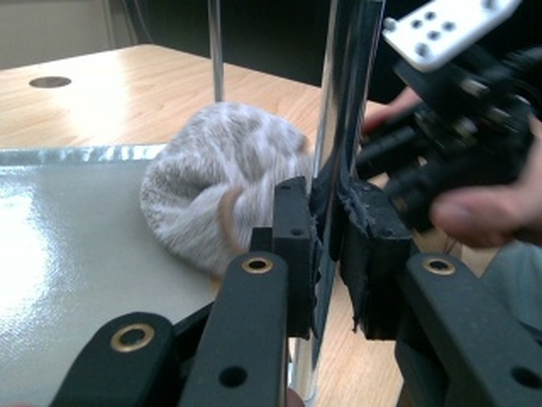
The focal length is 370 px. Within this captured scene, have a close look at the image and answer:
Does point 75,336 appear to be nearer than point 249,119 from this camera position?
Yes

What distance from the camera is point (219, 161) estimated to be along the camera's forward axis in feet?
0.74

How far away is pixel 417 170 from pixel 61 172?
0.28m

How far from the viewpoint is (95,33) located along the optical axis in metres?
1.75

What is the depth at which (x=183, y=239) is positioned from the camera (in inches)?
9.09

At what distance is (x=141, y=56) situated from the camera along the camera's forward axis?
622 mm

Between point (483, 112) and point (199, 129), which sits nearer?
point (483, 112)

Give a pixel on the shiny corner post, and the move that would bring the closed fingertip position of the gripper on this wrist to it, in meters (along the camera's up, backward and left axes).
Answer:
(344, 102), offset (0.030, 0.031, -0.002)

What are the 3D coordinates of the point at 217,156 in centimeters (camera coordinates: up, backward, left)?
(2.8, -22.6, 3.2)

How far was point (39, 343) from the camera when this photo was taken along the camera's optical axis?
0.19 metres

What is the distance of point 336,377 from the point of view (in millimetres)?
182

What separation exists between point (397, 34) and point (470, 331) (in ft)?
0.50

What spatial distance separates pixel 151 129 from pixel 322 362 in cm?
30.5

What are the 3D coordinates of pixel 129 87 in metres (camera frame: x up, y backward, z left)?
(0.155, -0.498, 0.188)

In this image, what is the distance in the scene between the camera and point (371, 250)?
0.252 feet

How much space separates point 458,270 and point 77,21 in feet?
6.58

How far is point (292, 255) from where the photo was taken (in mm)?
80

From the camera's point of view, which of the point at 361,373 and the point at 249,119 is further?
the point at 249,119
